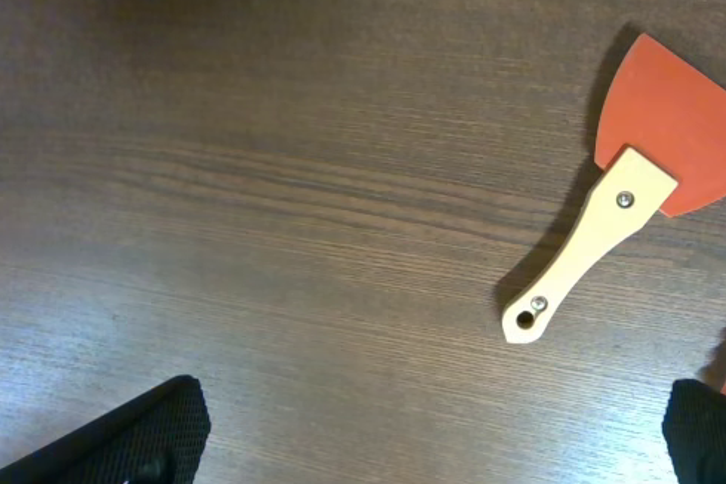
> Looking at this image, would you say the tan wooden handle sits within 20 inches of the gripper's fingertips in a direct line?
yes
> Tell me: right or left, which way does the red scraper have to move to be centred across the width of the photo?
left
